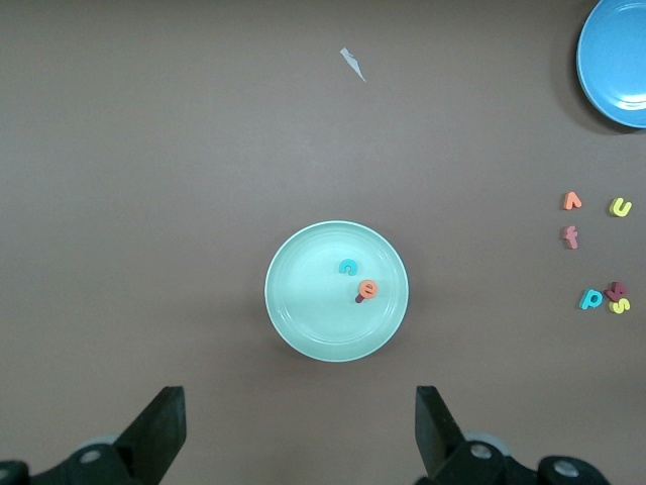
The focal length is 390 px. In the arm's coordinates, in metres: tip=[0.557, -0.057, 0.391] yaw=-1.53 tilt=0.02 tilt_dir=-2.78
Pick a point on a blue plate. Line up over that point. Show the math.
Blue plate: at (315, 312)
Spot straight below the gripper: (317, 260)
Offset right in the picture: about -0.004 m
Offset up in the picture: about -0.075 m
Picture right, in the arm's axes = (cos(yaw), sin(yaw)) = (cos(-1.53), sin(-1.53)) = (0.041, -0.999)
Picture up, in the arm's axes = (-sin(yaw), cos(yaw)) = (0.999, 0.041)
Move = offset right * picture right + offset up * picture up = -0.004 * (0.041, -0.999) + (-0.075) * (0.999, 0.041) = (-0.075, 0.001) m
Target = tip + move = (0.557, -0.057) + (-0.075, 0.001) = (0.482, -0.056) m
Length of the move = sqrt((-0.075)^2 + 0.001^2) = 0.075 m
Lined up already (within 0.02 m)? 0.075 >= 0.02, so no
